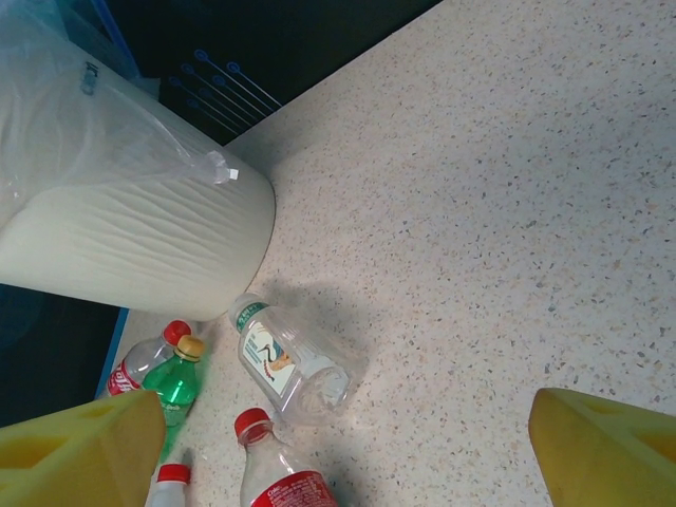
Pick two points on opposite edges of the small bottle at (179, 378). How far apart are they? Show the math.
Actual size ~ 5.4 cm
Edge pixels: (163, 363), (197, 395)
Apparent size = sqrt((197 - 163)**2 + (395 - 363)**2) = 47 px
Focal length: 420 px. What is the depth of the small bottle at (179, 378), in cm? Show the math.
Distance from the camera = focal length * actual size / apparent size = 420 * 5.4 / 47 = 48.3 cm
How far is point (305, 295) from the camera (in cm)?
41.8
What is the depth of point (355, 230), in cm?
40.1
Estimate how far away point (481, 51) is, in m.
0.37
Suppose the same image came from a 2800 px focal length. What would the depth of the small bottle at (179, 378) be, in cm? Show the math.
Distance from the camera = focal length * actual size / apparent size = 2800 * 5.4 / 47 = 321.7 cm
